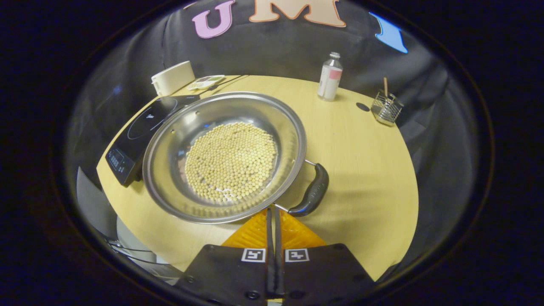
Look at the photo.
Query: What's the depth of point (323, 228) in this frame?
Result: About 17.4 centimeters.
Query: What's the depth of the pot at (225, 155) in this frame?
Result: About 24.5 centimeters.
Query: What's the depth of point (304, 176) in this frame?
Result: About 23.1 centimeters.
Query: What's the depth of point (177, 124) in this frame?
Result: About 22.5 centimeters.
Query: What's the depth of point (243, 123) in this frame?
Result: About 28.5 centimeters.
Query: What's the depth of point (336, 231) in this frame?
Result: About 16.8 centimeters.
